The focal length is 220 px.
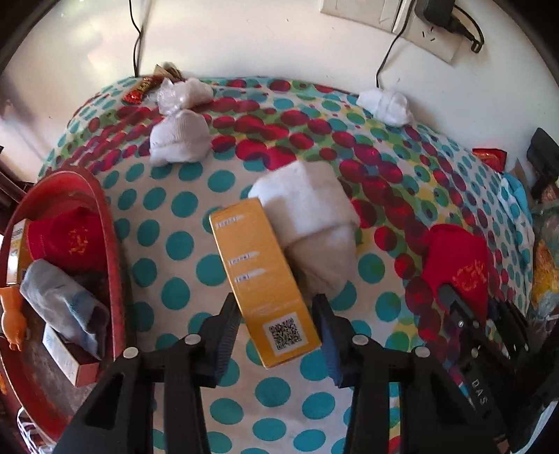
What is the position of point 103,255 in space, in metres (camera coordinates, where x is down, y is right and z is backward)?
(0.011, -0.141, -0.133)

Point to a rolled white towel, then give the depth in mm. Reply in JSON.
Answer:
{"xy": [311, 224], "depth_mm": 117}

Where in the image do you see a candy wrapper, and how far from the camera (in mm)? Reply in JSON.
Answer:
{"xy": [139, 90], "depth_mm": 216}

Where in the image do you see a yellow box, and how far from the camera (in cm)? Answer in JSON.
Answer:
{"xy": [263, 286], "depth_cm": 10.1}

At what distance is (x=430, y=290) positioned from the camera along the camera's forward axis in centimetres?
15.3

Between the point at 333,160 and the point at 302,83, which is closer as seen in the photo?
the point at 333,160

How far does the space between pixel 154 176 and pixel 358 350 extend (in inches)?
8.44

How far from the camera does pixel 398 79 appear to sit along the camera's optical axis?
0.617ft

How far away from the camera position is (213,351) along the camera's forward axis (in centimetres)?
7.0

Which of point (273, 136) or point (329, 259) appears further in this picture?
point (273, 136)

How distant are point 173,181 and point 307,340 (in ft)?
0.565

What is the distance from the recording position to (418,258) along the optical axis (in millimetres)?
163

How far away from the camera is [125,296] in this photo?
124 mm

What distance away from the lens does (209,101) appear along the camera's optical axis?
0.711ft

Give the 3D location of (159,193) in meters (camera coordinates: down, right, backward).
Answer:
(-0.044, -0.108, -0.173)

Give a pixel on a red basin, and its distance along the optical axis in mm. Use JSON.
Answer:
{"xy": [112, 252], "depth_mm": 115}

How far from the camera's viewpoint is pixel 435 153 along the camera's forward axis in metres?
0.212

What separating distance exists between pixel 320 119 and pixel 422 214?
152 mm

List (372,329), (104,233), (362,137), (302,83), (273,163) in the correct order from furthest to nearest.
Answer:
1. (302,83)
2. (362,137)
3. (273,163)
4. (372,329)
5. (104,233)

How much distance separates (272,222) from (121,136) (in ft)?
0.819

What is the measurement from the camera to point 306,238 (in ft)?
0.387
